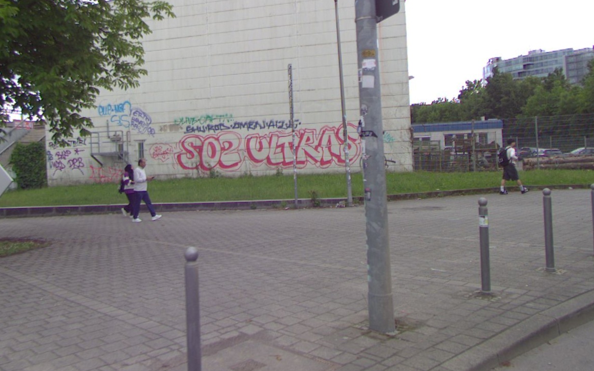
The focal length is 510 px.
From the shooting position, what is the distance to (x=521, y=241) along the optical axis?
8341mm

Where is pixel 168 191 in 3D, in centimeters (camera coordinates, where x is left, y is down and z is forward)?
(476, 22, 1845)

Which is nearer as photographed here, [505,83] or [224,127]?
[224,127]

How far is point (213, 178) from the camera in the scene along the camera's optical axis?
2303cm

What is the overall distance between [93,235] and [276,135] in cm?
1362

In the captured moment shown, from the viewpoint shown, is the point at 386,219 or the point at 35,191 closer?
the point at 386,219

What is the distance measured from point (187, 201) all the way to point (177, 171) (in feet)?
27.3

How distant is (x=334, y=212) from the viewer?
13.8 meters

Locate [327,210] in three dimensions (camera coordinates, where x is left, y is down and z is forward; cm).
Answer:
(-80, 65, 1434)

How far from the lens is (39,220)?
15168 millimetres

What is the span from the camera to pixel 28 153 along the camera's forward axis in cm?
2593

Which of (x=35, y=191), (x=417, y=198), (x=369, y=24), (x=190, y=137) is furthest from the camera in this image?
(x=190, y=137)

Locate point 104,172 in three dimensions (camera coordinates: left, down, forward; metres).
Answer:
(9.82, -0.58, 24.95)

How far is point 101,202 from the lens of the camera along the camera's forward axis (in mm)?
16992

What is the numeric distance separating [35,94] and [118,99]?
52.9 ft

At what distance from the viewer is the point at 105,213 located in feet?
53.5

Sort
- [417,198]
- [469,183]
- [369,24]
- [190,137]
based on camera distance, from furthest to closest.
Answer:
[190,137], [469,183], [417,198], [369,24]

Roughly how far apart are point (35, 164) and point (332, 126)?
53.0 ft

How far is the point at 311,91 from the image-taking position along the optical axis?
23527mm

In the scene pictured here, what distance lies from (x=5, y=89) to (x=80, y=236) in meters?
3.55

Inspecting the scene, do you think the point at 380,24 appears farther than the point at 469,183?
No

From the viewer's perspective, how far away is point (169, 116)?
2439cm

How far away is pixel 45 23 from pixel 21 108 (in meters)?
2.90
